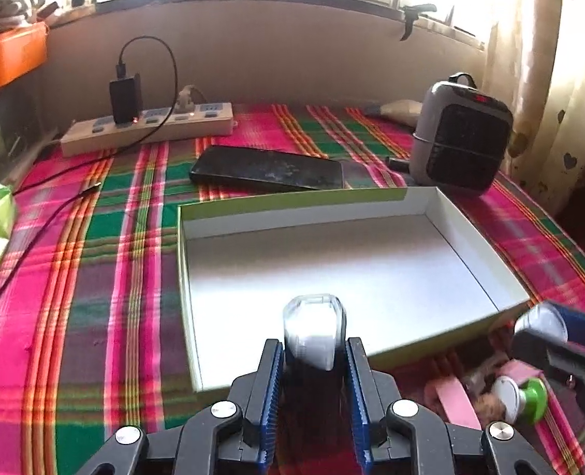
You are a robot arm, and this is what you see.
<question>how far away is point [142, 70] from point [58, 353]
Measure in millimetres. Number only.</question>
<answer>481</answer>
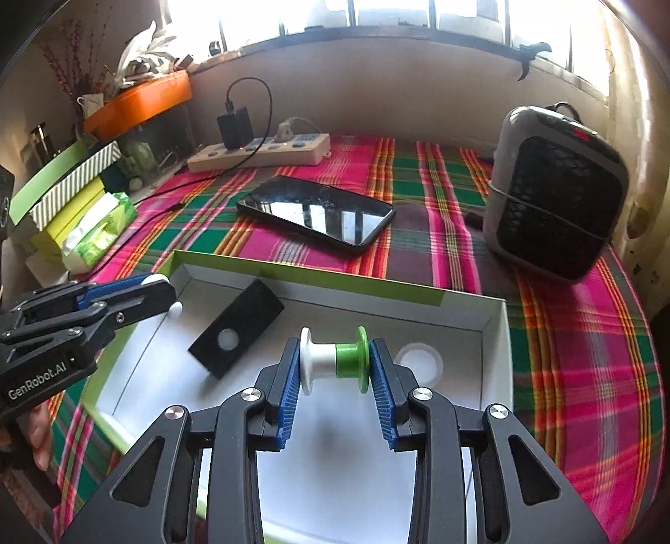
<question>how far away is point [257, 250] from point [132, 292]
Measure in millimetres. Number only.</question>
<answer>128</answer>
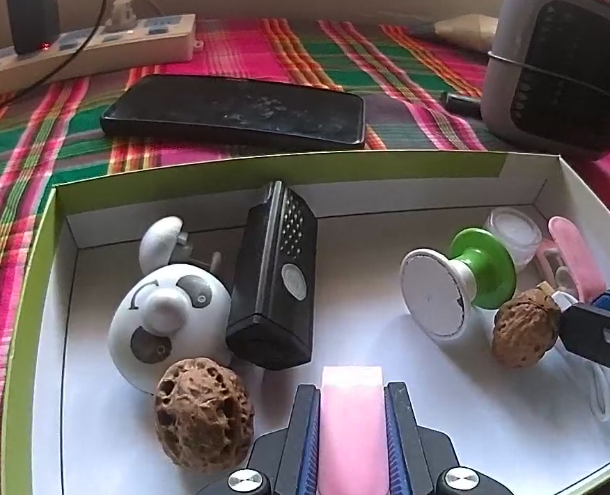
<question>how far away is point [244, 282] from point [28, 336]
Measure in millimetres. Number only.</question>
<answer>71</answer>
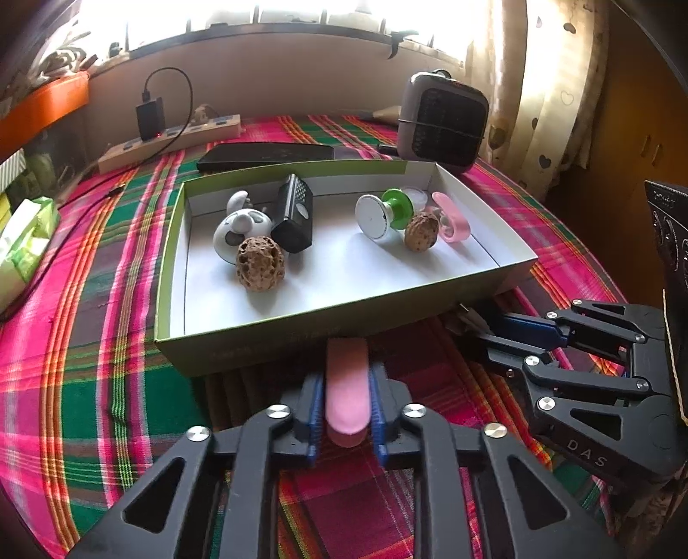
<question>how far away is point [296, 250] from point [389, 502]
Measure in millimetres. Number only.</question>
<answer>155</answer>
